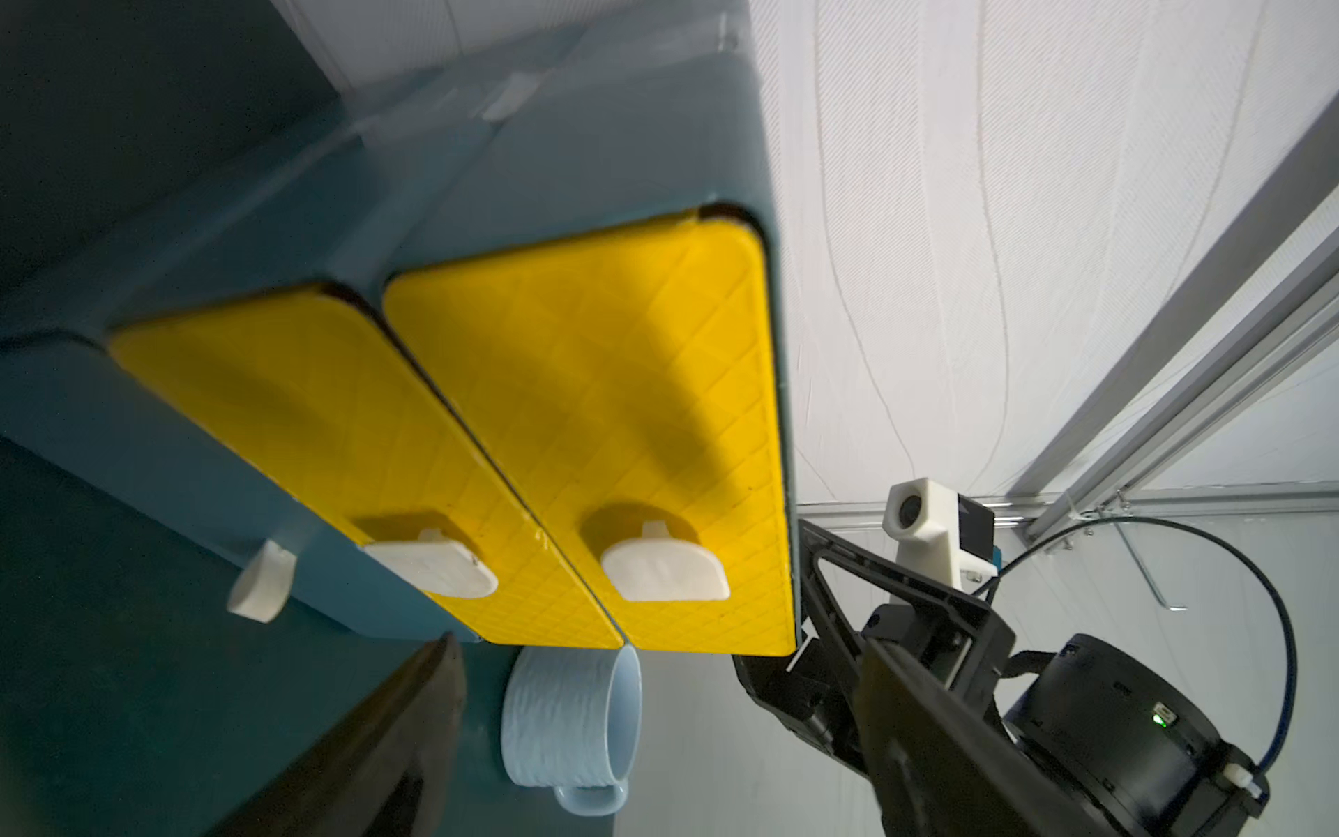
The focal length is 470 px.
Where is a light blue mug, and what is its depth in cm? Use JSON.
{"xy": [573, 717], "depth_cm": 33.9}
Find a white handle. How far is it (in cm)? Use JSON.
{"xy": [662, 573], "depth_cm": 12.7}
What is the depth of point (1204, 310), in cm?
35.6
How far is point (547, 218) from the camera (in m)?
0.076
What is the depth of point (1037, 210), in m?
0.310
